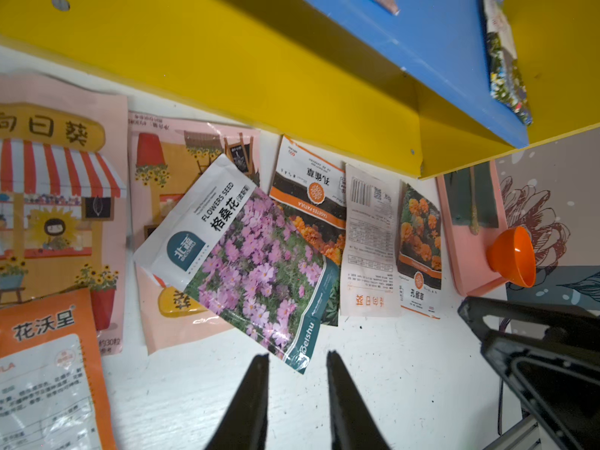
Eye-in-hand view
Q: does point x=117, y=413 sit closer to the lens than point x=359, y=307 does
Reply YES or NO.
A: YES
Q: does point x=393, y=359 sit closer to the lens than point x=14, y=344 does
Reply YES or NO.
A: NO
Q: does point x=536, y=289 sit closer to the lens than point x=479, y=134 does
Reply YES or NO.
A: NO
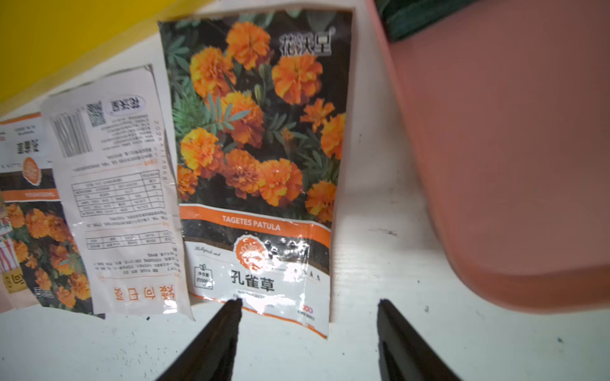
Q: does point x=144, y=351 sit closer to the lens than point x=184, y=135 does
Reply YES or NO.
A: NO
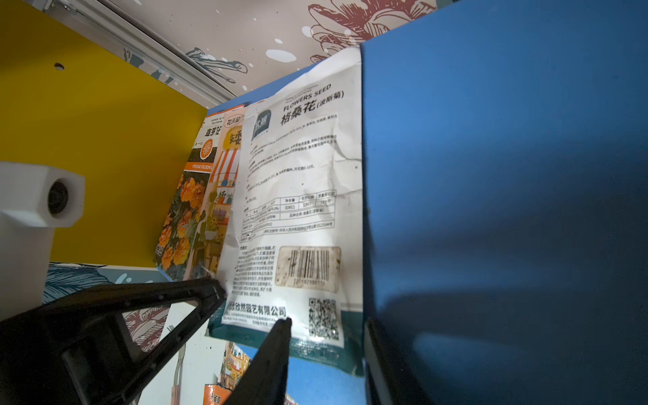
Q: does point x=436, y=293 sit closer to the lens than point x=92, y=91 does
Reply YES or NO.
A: YES
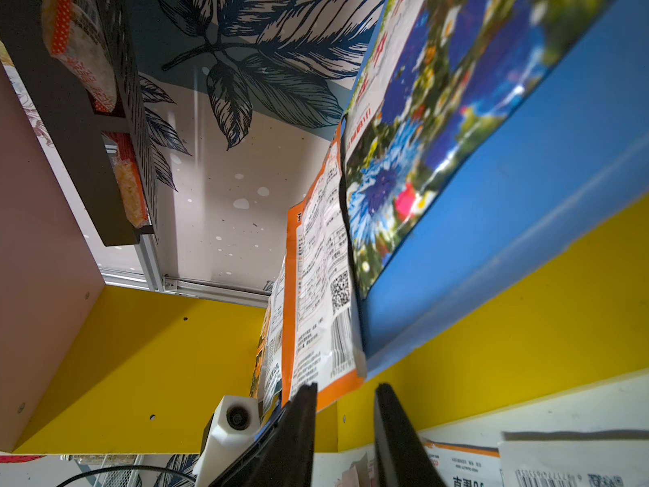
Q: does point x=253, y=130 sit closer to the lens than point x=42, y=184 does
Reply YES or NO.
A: NO
